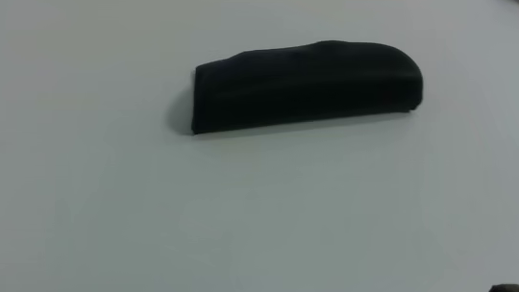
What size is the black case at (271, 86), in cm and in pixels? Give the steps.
Actual size: about 18.7 cm
Edges: (182, 96), (420, 71)
Size in the image = sqrt((420 - 182)^2 + (96 - 71)^2) = 239 px
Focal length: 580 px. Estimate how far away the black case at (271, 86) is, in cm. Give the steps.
Distance = focal length * actual size / size in the image = 580 * 18.7 / 239 = 45.4 cm
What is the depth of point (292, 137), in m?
0.457
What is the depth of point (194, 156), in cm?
44.7
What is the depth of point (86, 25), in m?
0.525
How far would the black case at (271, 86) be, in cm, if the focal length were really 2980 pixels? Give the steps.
Distance = focal length * actual size / size in the image = 2980 * 18.7 / 239 = 233.2 cm
